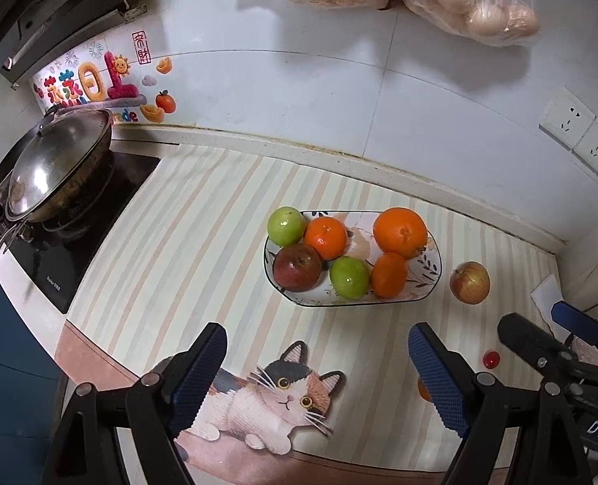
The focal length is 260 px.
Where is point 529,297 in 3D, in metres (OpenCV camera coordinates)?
(0.457, 0.105, 0.364)

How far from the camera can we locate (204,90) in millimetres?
427

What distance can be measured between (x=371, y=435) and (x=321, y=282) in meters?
0.232

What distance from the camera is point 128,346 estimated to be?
1.050ft

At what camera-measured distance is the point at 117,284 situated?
1.219 feet

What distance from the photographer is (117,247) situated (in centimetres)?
40.8

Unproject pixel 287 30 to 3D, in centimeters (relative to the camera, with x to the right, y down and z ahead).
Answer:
(-2.4, -31.4, 29.2)

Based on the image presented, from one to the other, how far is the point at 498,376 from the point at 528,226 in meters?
0.330

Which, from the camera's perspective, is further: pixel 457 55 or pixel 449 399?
pixel 457 55

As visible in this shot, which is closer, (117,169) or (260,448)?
(260,448)

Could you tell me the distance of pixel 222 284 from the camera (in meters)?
0.380

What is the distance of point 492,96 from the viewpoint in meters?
0.260

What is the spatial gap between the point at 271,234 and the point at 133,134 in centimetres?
54.4

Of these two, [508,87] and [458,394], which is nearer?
[458,394]

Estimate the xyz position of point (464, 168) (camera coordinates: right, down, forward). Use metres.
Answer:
(0.294, -0.137, 0.391)

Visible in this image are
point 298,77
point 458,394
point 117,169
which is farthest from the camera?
point 117,169

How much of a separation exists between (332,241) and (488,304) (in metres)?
0.304

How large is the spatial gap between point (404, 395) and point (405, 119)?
16.46 inches

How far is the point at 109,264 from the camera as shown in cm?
39.0

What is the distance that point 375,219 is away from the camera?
1.372ft

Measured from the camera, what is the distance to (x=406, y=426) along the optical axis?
27.0 centimetres

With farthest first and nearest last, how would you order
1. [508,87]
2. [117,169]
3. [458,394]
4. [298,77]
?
[117,169] → [298,77] → [508,87] → [458,394]

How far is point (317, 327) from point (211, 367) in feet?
0.886
